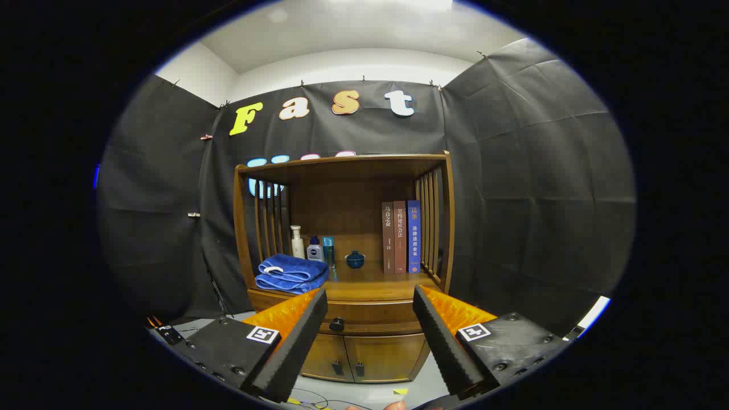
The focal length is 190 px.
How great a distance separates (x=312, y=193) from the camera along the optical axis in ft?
2.489

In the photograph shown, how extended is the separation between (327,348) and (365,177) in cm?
68.1

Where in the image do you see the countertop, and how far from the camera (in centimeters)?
[393,285], 50.1 centimeters

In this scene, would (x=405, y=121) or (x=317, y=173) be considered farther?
(x=405, y=121)

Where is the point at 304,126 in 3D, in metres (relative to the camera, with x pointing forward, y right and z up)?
(1.119, -0.454, 0.695)

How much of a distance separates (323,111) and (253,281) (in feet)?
4.161

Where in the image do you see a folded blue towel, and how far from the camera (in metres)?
[291, 273], 0.463 metres

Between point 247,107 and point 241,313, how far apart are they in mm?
1979

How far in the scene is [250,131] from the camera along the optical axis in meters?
1.077

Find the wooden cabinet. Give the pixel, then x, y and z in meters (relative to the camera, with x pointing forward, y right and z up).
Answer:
(342, 228), at (0.759, -0.112, -0.073)

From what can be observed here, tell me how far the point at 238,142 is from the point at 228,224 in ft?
2.329

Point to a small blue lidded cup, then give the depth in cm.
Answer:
[355, 259], 64.3 cm

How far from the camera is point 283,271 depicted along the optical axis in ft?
1.513

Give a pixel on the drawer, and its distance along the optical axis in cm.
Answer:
(364, 320), 40.2 cm

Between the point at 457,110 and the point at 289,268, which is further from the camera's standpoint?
the point at 457,110

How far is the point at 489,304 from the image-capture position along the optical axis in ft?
2.511

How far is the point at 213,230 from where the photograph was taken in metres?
1.011

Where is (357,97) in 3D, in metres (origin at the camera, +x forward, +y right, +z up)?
(1.136, -0.085, 0.982)

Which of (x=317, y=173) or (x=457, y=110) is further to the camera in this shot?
(x=457, y=110)

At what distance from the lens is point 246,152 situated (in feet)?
3.516

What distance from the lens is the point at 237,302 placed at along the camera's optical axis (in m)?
1.029

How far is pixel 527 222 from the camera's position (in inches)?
24.12
